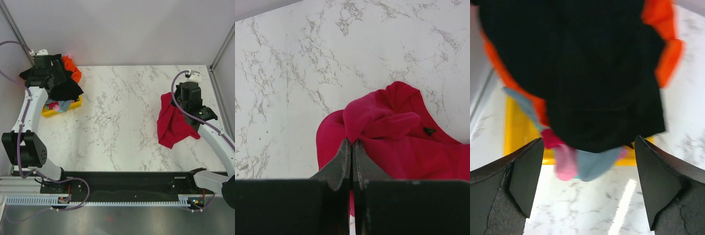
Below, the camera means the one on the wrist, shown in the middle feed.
which is deeper the crimson cloth seen at (404, 142) or the surface at (256, 127)
Options: the surface at (256, 127) | the crimson cloth seen at (404, 142)
the surface at (256, 127)
From this vantage point, how far off is the surface at (445, 224)?
Options: 3.5 inches | 1.2 inches | 6.0 inches | 2.0 inches
1.2 inches
For this image, determine the depth of the surface at (418, 62).
Options: 14.8 inches | 7.0 inches | 31.0 inches
14.8 inches
Find the distance between the surface at (319, 111) and the camera.
Options: 16.0 inches | 11.2 inches
16.0 inches
